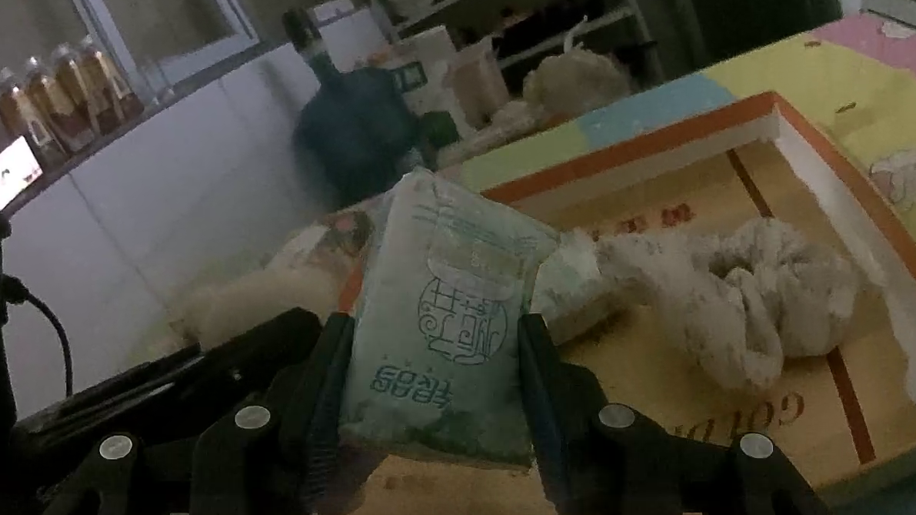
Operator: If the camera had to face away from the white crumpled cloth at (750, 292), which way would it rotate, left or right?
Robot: left
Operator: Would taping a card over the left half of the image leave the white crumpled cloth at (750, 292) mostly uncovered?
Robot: yes
